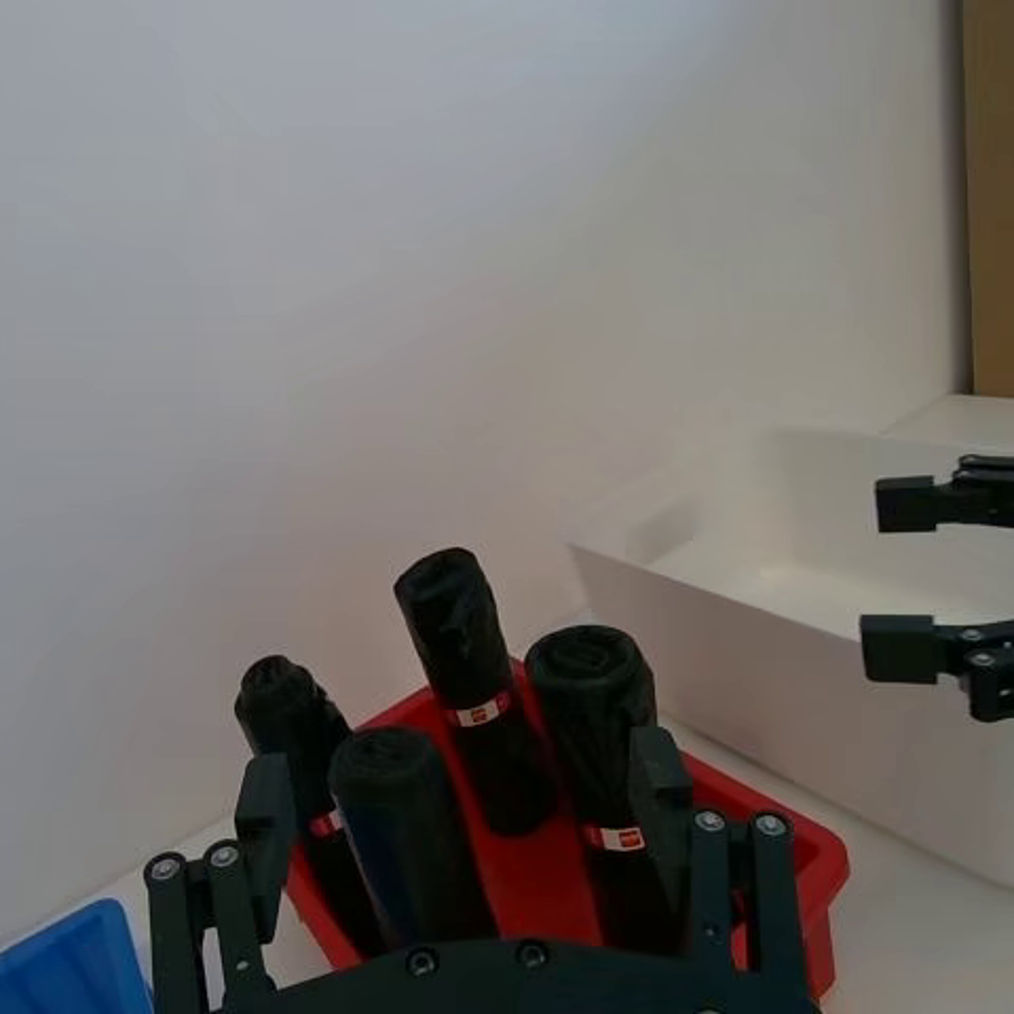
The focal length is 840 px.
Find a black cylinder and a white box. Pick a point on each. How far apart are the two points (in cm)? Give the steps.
Black cylinder: at (444, 592), depth ≈ 39.4 cm
White box: at (744, 560), depth ≈ 60.6 cm
Offset in the image plane ≈ 22.4 cm
Depth offset = 60.6 - 39.4 = 21.2 cm
Straight-line distance = √(offset in the image plane² + depth offset²) = √(22.4² + 21.2²) = 30.8 cm
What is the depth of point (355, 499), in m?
0.552
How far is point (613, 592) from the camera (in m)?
0.491
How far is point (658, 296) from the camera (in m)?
0.644
